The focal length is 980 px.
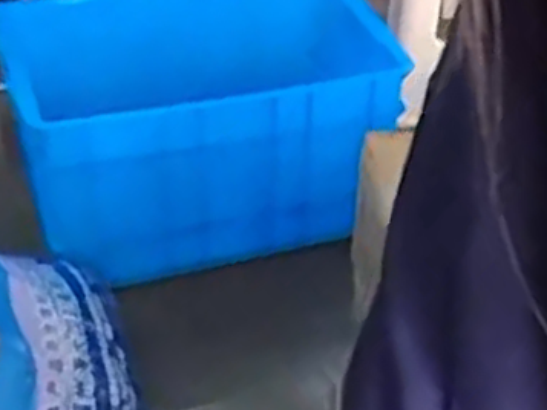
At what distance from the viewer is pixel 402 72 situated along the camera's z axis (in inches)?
55.64

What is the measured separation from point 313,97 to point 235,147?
5.15 inches

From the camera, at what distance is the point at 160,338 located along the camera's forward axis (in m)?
1.310

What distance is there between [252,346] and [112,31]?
509 millimetres

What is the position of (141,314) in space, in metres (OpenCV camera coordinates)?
(-0.176, 0.147, 1.329)

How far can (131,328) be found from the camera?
1313 mm

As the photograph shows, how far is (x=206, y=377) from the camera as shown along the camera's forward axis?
127.4 cm

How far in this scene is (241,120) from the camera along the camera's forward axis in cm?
133.7

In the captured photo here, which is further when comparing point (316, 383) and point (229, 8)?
point (229, 8)

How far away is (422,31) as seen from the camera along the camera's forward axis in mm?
1623

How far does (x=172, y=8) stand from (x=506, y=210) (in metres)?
1.359

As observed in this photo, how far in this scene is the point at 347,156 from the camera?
55.89 inches

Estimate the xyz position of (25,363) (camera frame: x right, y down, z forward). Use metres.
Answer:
(-0.234, 0.150, 0.951)

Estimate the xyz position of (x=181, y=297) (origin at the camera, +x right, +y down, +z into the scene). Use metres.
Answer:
(-0.126, 0.127, 1.359)

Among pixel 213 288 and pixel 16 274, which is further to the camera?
pixel 213 288

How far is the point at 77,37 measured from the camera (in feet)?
4.689

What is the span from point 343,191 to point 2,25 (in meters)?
0.544

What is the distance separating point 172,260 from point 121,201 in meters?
0.126

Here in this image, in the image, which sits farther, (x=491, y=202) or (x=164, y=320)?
(x=164, y=320)

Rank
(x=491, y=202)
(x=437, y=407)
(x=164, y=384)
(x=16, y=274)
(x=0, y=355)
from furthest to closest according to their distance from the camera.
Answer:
(x=164, y=384) > (x=16, y=274) > (x=0, y=355) > (x=437, y=407) > (x=491, y=202)

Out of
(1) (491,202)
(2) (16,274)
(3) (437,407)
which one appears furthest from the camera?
(2) (16,274)

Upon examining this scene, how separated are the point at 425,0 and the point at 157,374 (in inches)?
30.50

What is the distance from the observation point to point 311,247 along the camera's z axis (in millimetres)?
1433
